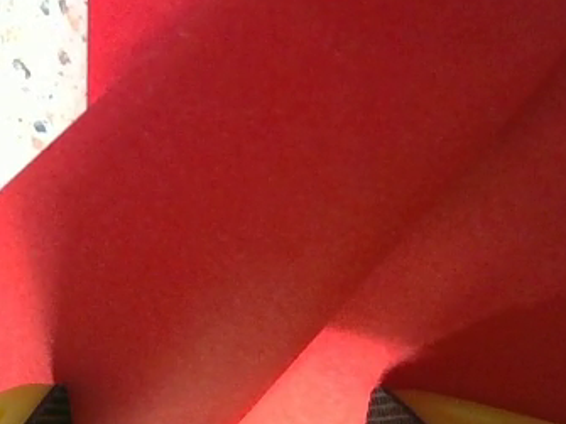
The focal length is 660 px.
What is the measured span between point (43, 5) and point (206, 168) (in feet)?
0.155

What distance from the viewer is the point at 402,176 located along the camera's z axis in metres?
0.072

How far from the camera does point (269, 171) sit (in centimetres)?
7.5

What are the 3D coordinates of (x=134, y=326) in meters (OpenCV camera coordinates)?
(-0.020, 0.015, 0.089)

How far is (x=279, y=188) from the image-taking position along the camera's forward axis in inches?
2.98

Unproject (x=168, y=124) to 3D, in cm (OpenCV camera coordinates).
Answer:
(-1.3, -1.0, 7.5)

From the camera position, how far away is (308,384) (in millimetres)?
100

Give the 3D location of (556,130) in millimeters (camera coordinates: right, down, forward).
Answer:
(27, -8, 69)

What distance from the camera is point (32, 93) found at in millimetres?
110

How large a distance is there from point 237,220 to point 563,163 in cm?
3.5

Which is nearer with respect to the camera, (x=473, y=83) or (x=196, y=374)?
(x=473, y=83)

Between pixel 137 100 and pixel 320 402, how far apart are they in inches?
2.10

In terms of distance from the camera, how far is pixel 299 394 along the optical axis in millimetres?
102

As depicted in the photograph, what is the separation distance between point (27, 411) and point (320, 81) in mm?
52

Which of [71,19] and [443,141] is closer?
[443,141]

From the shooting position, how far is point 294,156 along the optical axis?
0.074 m

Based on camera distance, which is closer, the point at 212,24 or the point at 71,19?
the point at 212,24

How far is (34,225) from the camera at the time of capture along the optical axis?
86 millimetres

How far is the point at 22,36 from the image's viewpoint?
106 mm

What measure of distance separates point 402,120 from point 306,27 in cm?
1.4
